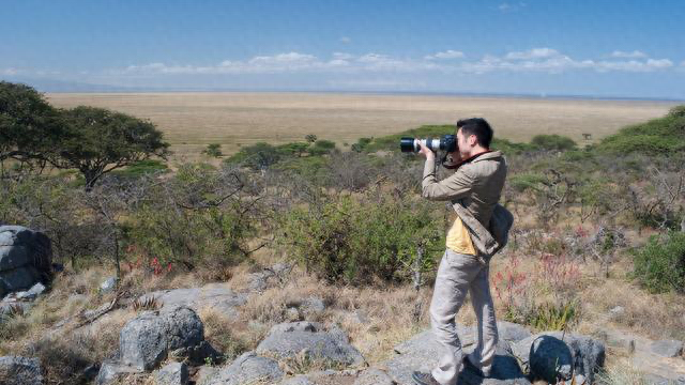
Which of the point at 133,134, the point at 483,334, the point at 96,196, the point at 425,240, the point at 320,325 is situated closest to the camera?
the point at 483,334

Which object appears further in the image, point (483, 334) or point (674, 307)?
point (674, 307)

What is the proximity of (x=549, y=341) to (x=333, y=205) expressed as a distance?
13.2ft

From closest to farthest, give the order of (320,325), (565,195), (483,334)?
(483,334) → (320,325) → (565,195)

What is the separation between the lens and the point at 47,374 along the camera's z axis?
182 inches

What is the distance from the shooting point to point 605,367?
4.45 meters

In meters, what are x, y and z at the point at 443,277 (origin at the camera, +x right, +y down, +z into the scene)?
(0.63, 0.53, 3.41)

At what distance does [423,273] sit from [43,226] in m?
6.03

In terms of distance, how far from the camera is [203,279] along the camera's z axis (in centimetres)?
818

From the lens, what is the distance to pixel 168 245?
8.42 metres

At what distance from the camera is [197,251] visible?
27.6ft

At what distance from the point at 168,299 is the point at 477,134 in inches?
190

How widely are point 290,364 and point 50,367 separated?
2.10 metres

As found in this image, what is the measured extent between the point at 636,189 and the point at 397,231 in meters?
8.92

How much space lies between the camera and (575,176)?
53.9 ft

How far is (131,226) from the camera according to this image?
875cm

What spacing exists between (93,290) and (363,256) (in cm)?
364

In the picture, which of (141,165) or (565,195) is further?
(141,165)

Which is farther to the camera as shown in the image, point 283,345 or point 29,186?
point 29,186

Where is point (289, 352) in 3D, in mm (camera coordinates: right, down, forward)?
(-436, 1318, 4520)

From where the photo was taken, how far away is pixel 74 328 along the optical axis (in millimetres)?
5762

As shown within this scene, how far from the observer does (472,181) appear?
10.6 feet

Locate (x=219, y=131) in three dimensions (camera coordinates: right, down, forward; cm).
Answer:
(-1374, -690, 6153)
